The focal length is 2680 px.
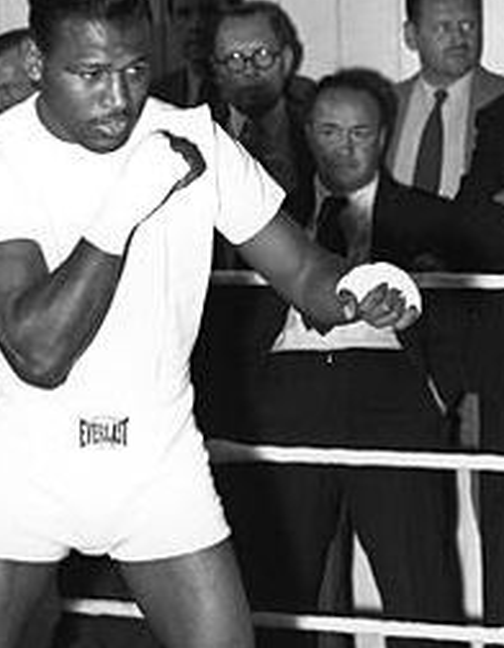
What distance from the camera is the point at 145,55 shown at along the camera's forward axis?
3500mm

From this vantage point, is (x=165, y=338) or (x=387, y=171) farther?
(x=387, y=171)

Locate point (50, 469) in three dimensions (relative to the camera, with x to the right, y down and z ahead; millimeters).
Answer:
(-275, 198, 3641)

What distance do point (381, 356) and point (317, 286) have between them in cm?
173

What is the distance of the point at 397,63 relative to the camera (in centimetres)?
644

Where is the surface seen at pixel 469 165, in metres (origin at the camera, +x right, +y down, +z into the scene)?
(0.47, -0.34, 5.79)

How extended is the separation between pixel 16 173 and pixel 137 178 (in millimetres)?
285

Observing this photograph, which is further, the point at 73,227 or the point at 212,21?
the point at 212,21

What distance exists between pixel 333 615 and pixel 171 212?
2030 millimetres

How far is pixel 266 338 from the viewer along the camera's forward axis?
18.1ft

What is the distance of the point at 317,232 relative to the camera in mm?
5436

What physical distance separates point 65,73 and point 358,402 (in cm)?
203

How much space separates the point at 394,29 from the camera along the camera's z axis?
6.43m

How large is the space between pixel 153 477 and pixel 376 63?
9.72ft

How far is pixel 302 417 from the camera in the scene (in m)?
5.44

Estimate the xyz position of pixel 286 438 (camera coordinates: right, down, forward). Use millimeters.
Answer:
(71, 233, 5458)

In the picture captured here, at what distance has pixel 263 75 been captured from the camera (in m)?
5.76

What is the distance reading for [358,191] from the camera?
543 centimetres

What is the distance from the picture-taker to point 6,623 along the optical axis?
3744 mm

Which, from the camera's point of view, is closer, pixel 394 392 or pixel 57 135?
pixel 57 135

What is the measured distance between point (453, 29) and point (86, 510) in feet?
8.51
